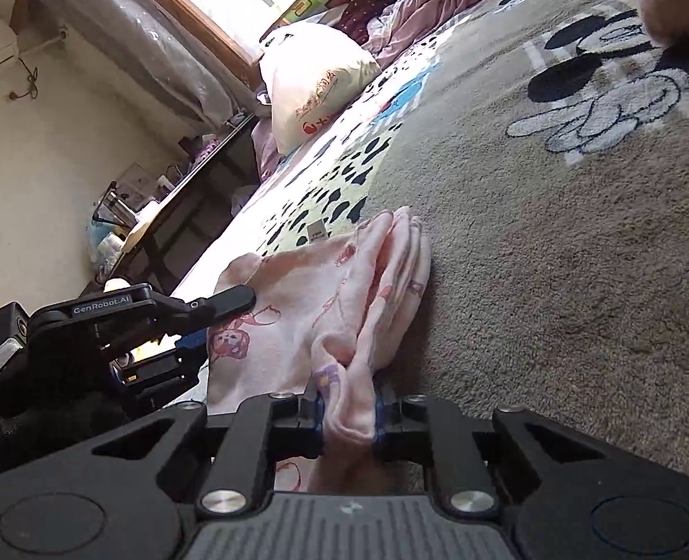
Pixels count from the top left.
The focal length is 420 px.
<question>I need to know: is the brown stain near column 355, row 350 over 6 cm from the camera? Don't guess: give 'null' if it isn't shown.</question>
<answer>null</answer>
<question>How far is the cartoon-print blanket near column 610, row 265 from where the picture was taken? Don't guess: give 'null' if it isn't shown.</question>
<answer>13.2 cm.</answer>
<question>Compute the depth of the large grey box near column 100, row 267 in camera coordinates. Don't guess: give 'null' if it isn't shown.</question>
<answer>null</answer>
